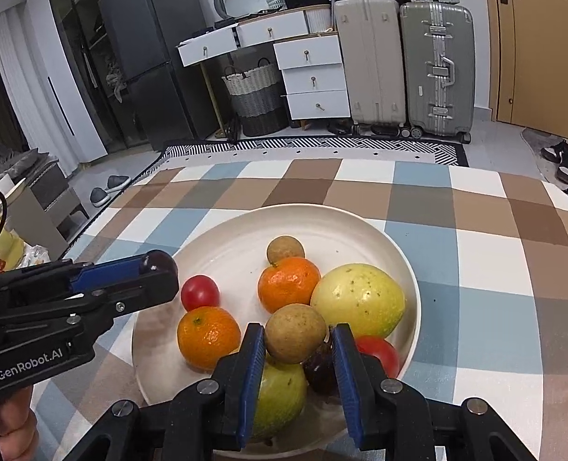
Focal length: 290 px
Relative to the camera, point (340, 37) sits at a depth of 1308 mm.
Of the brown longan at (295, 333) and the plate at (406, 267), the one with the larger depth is the plate.
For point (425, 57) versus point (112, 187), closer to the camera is point (425, 57).
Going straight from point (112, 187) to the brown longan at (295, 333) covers 2278 mm.
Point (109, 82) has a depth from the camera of 2082 mm.
